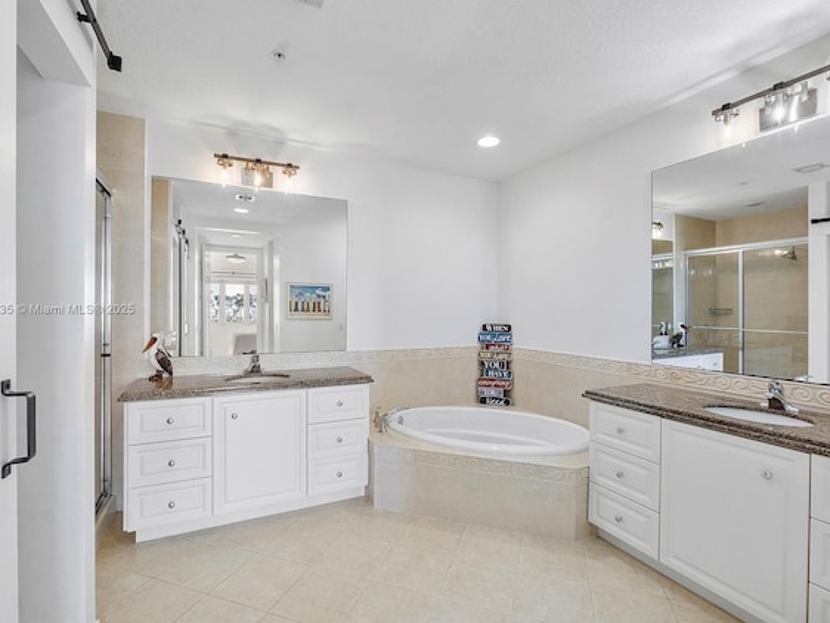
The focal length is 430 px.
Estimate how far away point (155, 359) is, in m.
2.71
